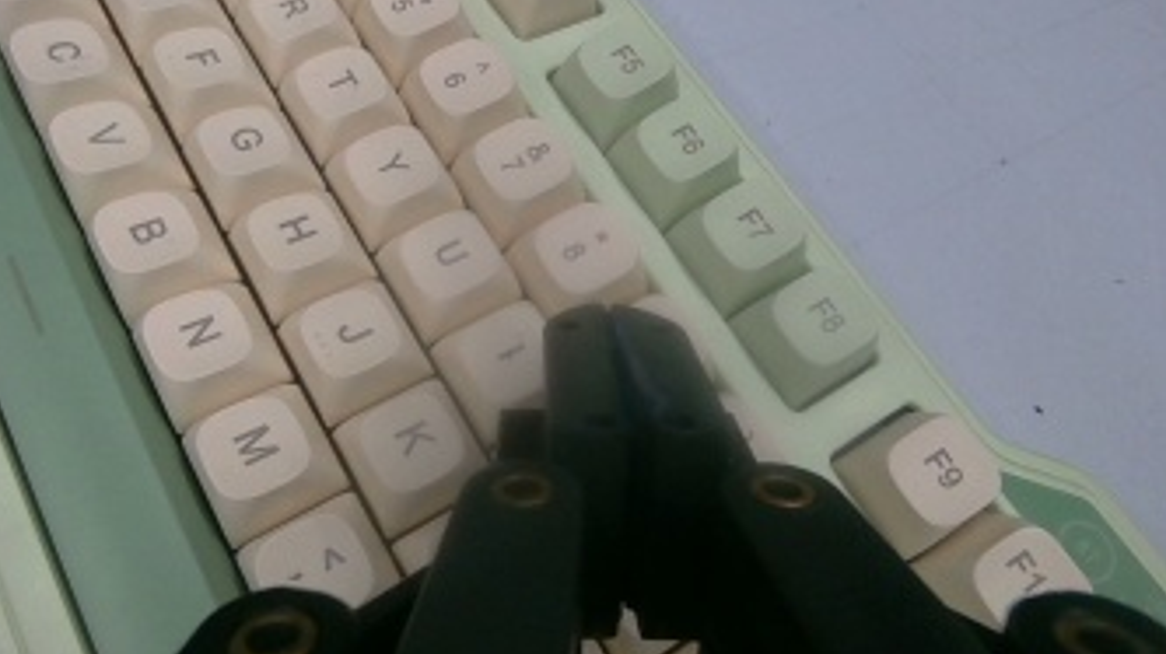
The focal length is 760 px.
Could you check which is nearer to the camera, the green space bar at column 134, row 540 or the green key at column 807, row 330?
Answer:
The green space bar
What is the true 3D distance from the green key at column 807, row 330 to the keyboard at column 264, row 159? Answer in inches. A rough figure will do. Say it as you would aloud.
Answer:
Four inches
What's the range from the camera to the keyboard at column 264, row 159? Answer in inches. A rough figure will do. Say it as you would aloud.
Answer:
Five inches
